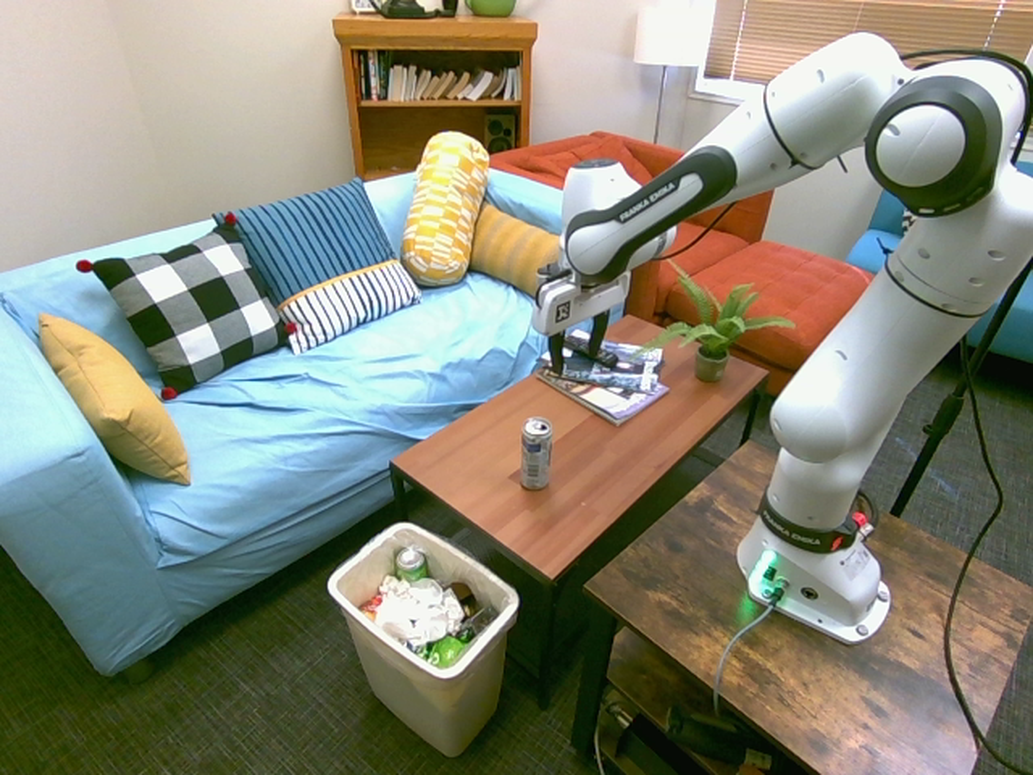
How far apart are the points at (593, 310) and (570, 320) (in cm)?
5.3
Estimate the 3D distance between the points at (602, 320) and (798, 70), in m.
0.51
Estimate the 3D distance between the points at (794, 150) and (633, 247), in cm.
20.8
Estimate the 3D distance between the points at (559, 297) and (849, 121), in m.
0.45
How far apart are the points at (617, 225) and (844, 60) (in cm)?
28.8
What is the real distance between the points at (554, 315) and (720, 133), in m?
0.37
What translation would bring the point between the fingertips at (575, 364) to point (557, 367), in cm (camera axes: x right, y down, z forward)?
-3.4, 0.7, -3.8
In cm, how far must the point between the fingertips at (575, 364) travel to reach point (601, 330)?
7.4
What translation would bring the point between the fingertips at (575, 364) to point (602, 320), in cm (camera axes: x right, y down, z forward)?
4.5, -7.4, -2.5
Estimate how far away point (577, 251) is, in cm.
84.4
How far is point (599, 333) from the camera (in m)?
1.11
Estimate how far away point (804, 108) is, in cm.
65.2
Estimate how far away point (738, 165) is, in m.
0.71
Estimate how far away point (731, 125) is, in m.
0.71
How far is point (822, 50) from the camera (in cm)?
64.4
